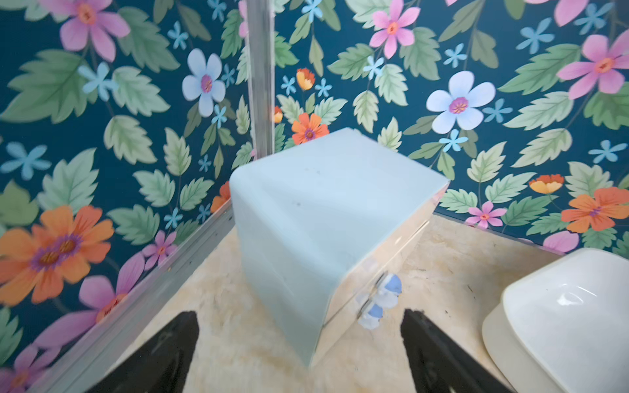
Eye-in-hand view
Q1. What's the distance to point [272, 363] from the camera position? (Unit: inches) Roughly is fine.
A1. 9

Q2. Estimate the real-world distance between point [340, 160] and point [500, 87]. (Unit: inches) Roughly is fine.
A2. 12

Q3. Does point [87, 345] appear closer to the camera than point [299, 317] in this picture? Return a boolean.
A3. False

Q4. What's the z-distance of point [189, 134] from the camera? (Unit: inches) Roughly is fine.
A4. 14

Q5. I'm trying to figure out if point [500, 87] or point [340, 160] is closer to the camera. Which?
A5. point [340, 160]

